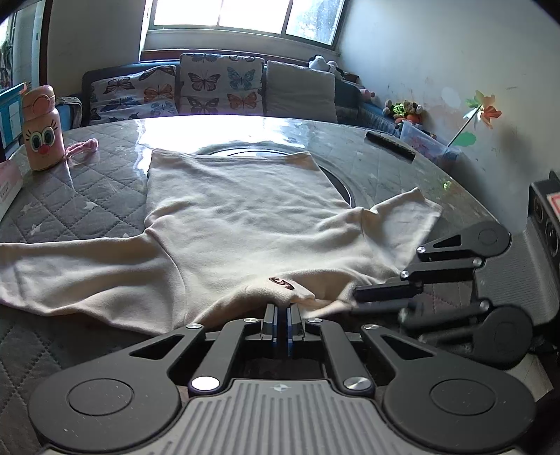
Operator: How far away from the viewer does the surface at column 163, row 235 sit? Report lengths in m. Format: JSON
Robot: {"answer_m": 0.244}
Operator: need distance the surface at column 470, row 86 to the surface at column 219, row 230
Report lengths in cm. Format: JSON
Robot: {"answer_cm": 201.6}
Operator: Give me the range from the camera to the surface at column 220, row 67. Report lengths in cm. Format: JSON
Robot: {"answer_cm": 146.3}
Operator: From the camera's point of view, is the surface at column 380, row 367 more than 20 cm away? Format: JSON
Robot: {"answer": false}
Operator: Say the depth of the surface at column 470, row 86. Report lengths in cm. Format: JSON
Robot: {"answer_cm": 121.5}
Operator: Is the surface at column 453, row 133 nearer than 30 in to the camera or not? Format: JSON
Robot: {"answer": false}
